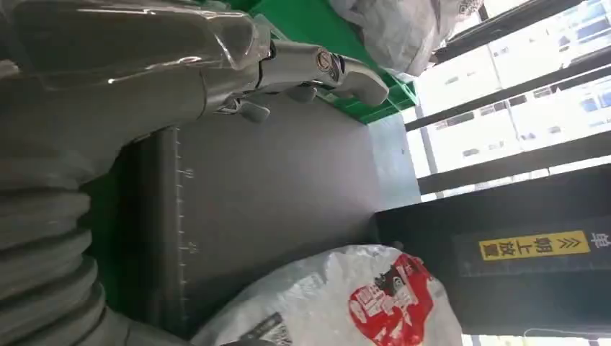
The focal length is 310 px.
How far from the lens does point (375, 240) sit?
44.4 cm

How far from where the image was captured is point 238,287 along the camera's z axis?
0.224 metres

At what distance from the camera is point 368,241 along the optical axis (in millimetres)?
425

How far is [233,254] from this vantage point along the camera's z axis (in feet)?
0.749

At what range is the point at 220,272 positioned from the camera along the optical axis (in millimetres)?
215
